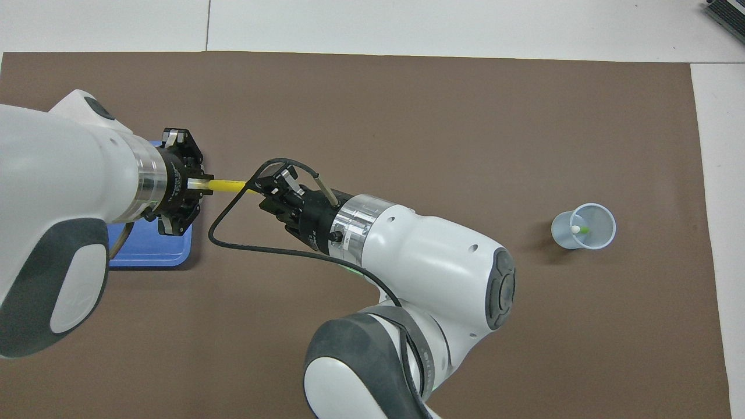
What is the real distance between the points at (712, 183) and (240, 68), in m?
1.11
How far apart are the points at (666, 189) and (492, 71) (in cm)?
47.1
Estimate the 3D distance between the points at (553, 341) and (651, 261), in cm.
28.0
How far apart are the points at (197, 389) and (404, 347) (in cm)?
67.0
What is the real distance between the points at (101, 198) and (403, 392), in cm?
28.3
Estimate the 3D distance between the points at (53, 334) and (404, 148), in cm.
71.9
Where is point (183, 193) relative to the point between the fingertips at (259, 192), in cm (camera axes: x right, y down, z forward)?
-5.3, 0.5, -11.4
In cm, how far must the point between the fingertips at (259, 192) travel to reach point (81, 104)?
23.1
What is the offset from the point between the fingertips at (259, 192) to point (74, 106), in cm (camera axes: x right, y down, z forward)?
-11.9, -7.3, -18.8
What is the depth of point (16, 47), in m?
0.93
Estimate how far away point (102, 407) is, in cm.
81.4
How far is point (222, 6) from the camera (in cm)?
94.1
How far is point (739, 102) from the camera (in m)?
0.93
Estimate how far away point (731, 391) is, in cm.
83.2
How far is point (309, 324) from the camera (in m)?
0.85
